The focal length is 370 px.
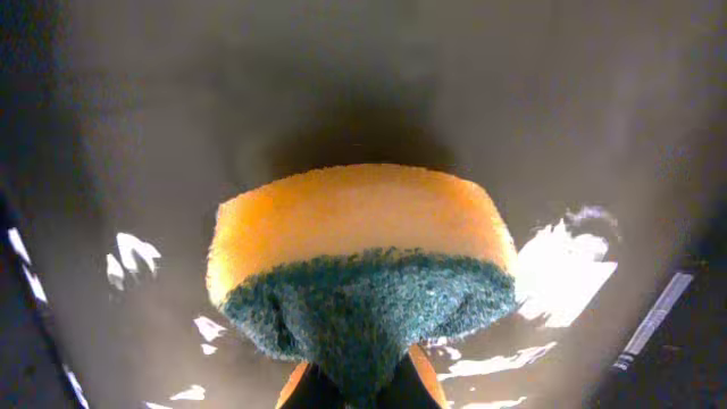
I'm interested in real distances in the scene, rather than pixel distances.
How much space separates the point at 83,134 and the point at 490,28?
0.264 feet

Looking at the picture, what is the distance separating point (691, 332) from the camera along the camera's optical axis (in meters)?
0.102

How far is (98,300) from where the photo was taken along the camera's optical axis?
0.093 metres

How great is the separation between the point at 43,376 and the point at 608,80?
15.6 centimetres

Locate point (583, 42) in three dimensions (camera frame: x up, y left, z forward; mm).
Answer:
(31, -42, 70)

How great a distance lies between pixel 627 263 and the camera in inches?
3.92

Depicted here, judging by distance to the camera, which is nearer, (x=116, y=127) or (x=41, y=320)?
(x=116, y=127)

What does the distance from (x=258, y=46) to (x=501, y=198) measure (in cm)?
6.1

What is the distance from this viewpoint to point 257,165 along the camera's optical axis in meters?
0.078

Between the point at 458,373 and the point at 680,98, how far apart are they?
9.6cm

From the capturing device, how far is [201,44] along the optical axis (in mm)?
65

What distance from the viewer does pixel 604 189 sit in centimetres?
8.7

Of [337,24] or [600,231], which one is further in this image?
[600,231]

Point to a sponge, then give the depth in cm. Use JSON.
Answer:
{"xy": [358, 250], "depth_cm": 5.6}

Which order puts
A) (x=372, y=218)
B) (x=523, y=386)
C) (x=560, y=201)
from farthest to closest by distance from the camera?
(x=523, y=386)
(x=560, y=201)
(x=372, y=218)

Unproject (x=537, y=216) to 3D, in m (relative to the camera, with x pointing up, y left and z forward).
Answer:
(-0.003, -0.042, 0.090)

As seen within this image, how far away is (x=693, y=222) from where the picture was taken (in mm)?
93

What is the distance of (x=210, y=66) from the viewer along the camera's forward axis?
67mm
